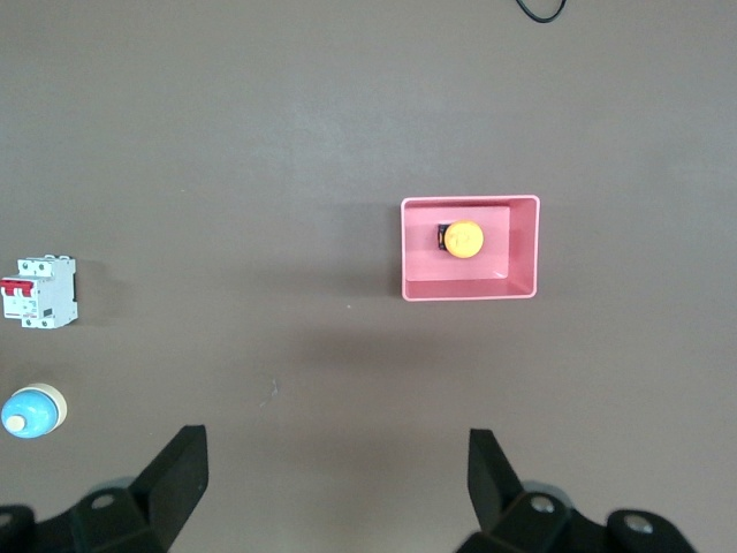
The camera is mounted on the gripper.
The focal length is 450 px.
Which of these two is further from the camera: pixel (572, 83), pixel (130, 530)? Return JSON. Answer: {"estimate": "pixel (572, 83)"}
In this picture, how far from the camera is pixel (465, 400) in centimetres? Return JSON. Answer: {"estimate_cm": 56.9}
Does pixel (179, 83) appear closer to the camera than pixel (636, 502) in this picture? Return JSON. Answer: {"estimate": true}
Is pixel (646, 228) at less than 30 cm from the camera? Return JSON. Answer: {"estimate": false}
